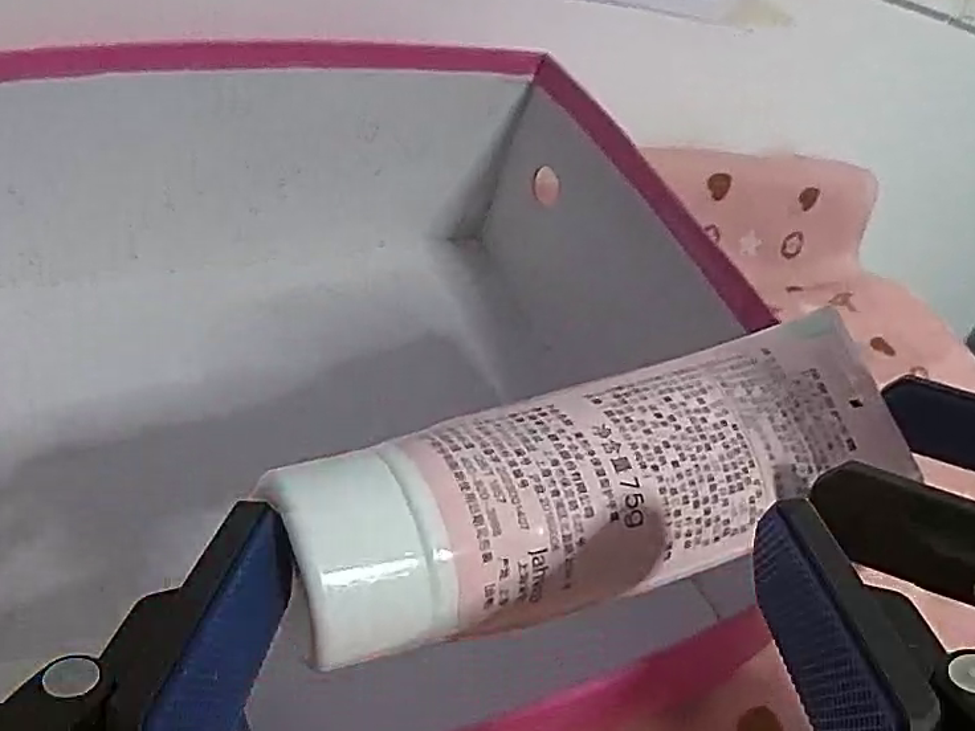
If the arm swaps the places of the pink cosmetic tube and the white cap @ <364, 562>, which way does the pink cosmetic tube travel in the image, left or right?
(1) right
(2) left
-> (2)
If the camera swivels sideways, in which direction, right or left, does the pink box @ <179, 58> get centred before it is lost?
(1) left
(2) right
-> (1)
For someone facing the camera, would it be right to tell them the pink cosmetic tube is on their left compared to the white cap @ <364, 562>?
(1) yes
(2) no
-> (1)
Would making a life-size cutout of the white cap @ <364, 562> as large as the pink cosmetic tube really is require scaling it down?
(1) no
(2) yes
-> (1)
